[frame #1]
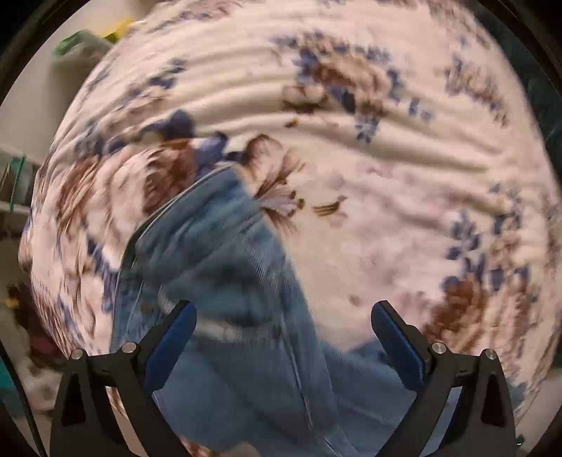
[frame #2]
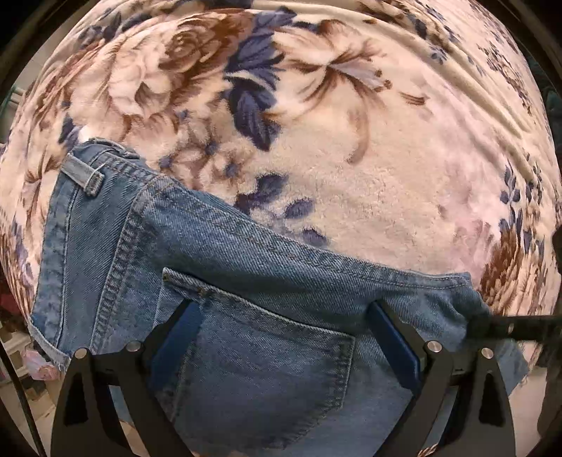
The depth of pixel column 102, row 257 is one hundred fourteen millimetres.
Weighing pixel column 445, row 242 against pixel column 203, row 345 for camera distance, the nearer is pixel column 203, row 345.
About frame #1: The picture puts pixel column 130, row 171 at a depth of two hundred nine millimetres.
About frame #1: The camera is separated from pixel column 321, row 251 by one hundred eighty-nine millimetres.
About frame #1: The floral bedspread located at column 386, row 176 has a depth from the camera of one hundred eighty-nine millimetres.
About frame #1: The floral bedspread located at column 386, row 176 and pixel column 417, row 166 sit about forty-three millimetres from each other.
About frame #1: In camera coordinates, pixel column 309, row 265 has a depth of one hundred eighty-eight millimetres.
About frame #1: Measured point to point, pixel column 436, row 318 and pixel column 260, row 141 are two hundred sixty-three millimetres apart.
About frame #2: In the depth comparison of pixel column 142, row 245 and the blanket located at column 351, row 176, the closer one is pixel column 142, row 245.
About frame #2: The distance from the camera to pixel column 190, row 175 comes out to one hundred fifty-two millimetres.
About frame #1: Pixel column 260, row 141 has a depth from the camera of one hundred ninety-eight millimetres.
